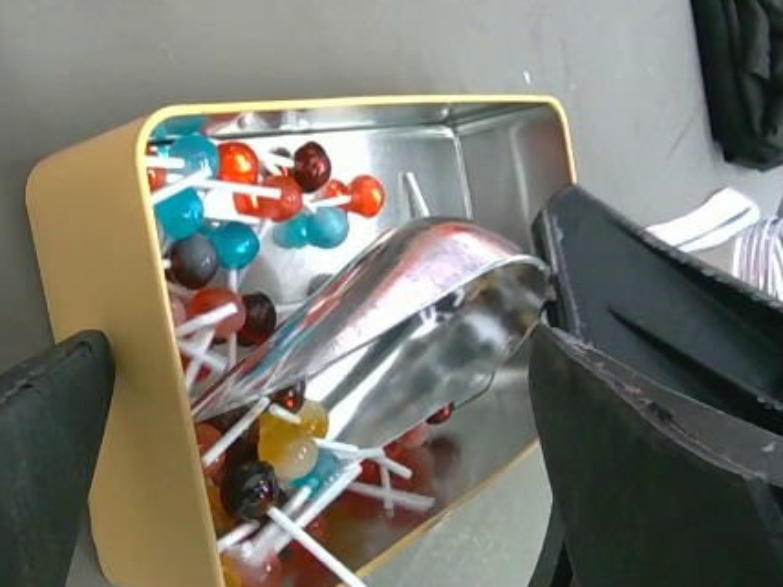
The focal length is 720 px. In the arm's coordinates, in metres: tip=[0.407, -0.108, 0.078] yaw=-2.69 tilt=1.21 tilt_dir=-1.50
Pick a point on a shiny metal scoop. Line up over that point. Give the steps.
Shiny metal scoop: at (416, 341)
Where the gripper would land: (246, 351)
Offset right in the image: about 0.046 m
Offset up in the image: about 0.004 m
Image right, in the arm's axes = (cos(yaw), sin(yaw)) = (cos(-2.69), sin(-2.69)) = (-0.900, -0.436)
Image up, in the arm's axes = (-sin(yaw), cos(yaw)) = (0.436, -0.900)
Move = offset right * image right + offset up * image up = 0.046 * (-0.900, -0.436) + 0.004 * (0.436, -0.900) = (-0.040, -0.024) m
Target = tip + move = (0.407, -0.108) + (-0.040, -0.024) = (0.367, -0.132) m
Length of the move = sqrt((-0.040)^2 + (-0.024)^2) = 0.047 m
Lined up to begin with (within 0.02 m)? 0.047 >= 0.02, so no
